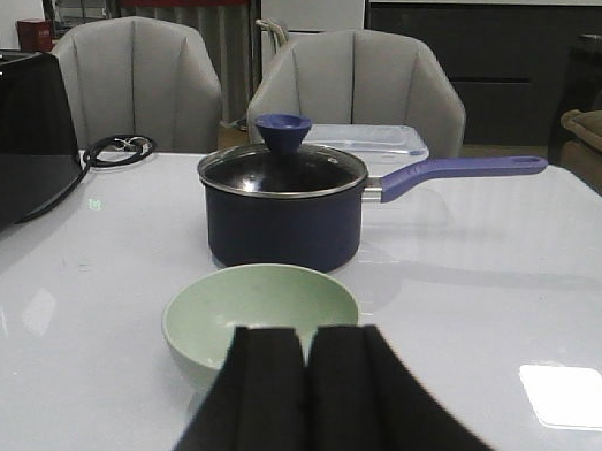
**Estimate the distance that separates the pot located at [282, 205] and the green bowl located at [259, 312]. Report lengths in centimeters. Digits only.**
10.3

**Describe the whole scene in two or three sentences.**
A pale green bowl sits on a white table in front of a dark blue pot with a lid and a long purple-blue handle. Behind the pot are a clear, flat plastic item and two light-coloured padded chairs. Dark gripper fingers reach in from the bottom edge, and a black object with a cable is on the left.

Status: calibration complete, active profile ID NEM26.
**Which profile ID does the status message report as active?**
NEM26

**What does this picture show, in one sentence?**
It shows a robot gripper at a white table with a pale green bowl and a lidded dark blue pot, with chairs in the background.

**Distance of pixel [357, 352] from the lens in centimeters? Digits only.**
10.6

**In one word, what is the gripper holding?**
Nothing

